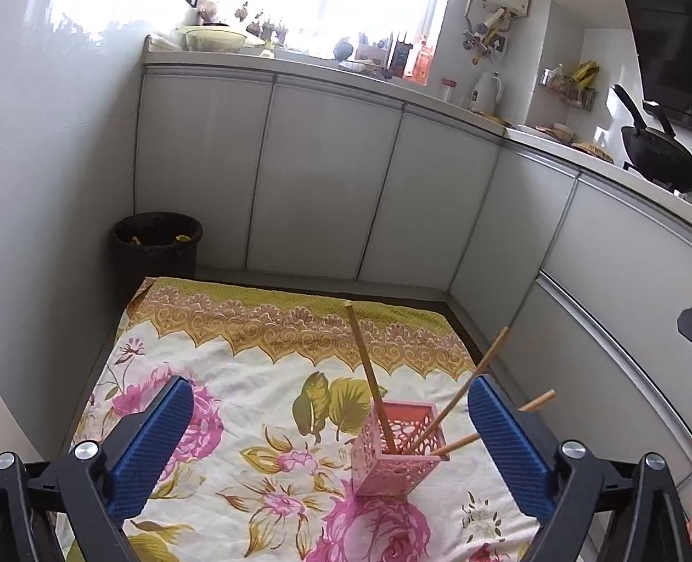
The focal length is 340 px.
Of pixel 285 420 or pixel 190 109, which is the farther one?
pixel 190 109

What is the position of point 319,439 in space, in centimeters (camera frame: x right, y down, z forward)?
(-3.3, 19.8, 39.2)

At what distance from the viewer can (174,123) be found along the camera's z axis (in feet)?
2.71

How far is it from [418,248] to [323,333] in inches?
30.21

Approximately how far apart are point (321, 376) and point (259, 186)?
2.307 feet

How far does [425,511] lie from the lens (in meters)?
0.33

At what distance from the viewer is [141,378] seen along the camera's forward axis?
0.38 meters

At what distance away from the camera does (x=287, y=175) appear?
995 mm

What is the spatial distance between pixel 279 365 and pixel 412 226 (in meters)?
0.84

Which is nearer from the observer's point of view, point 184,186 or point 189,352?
point 189,352

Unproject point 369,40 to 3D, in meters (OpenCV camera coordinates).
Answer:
(0.117, -1.109, 1.280)

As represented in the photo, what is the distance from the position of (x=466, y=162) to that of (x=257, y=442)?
108.1cm

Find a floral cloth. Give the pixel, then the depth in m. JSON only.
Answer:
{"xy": [235, 476], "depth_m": 0.314}

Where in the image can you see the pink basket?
(397, 449)

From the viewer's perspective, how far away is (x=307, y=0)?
1.19 meters

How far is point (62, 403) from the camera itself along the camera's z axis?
49.6 centimetres

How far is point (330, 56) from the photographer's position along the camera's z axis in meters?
1.31

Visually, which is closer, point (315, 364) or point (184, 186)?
point (315, 364)

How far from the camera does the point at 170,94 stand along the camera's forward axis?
2.552ft
